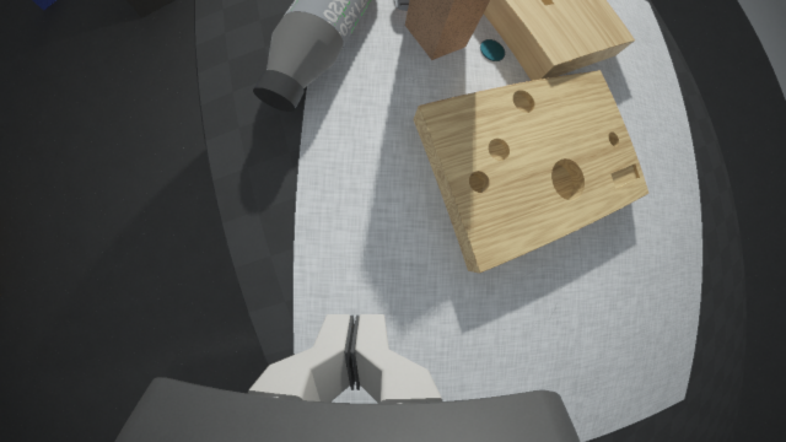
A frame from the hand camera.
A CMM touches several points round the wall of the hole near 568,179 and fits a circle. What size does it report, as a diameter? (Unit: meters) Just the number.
0.029
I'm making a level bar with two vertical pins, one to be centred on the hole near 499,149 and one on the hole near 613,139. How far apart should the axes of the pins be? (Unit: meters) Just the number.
0.105
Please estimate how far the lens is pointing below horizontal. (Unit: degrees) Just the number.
83
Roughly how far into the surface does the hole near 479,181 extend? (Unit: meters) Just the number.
0.012
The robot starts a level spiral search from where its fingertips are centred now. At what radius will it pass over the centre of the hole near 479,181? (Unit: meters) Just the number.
0.104
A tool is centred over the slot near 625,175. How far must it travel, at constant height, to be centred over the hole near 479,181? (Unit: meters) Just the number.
0.127
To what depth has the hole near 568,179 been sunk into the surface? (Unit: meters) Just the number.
0.015
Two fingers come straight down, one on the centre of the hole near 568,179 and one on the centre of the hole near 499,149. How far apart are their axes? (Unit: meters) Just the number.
0.055
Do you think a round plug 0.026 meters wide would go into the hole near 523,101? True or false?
false
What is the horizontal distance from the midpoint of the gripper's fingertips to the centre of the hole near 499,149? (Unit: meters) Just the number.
0.129
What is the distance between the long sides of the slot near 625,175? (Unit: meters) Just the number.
0.012
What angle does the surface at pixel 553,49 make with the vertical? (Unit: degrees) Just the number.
89
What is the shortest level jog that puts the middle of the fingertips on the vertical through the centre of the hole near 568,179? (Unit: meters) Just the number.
0.160
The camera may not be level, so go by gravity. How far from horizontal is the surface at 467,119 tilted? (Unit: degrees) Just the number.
0
